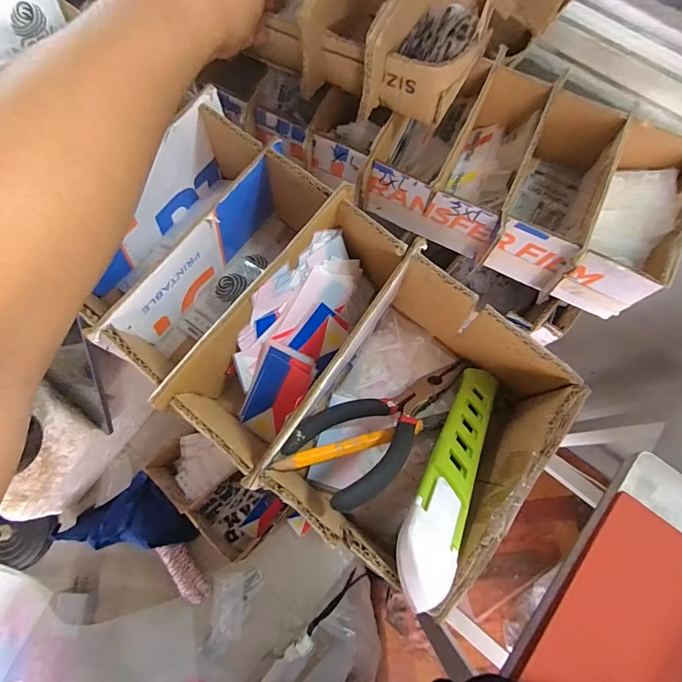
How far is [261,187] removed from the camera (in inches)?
11.24

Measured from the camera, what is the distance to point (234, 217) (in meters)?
0.279

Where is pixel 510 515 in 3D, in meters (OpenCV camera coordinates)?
(0.086, 0.088, 0.202)

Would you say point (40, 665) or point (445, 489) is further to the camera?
point (40, 665)

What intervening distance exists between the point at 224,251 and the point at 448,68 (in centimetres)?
22.9

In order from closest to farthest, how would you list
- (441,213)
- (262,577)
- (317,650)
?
(441,213)
(262,577)
(317,650)

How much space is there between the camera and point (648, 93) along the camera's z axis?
0.465 m

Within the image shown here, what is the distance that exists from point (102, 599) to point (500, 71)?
0.788 metres

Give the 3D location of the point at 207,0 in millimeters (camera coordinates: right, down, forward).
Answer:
(-79, -202, 238)

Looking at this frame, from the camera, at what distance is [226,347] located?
0.243 metres

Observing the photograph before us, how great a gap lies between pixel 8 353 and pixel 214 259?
146 millimetres

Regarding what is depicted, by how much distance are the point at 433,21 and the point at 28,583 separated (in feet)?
2.617

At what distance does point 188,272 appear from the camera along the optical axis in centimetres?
27.0

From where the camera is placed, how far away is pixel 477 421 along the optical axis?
0.252 meters

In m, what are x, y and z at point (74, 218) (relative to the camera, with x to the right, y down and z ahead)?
(-0.118, -0.054, 0.178)

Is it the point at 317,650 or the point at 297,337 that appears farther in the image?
the point at 317,650

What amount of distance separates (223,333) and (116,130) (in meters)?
0.111

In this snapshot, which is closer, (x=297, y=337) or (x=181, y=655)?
(x=297, y=337)

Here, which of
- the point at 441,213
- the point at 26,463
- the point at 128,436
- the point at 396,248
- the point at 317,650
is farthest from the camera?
the point at 317,650

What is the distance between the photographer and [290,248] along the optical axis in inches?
9.39

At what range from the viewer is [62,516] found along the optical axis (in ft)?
1.846

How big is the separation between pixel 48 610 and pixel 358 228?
62.4cm

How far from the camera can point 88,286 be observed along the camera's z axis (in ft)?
0.674
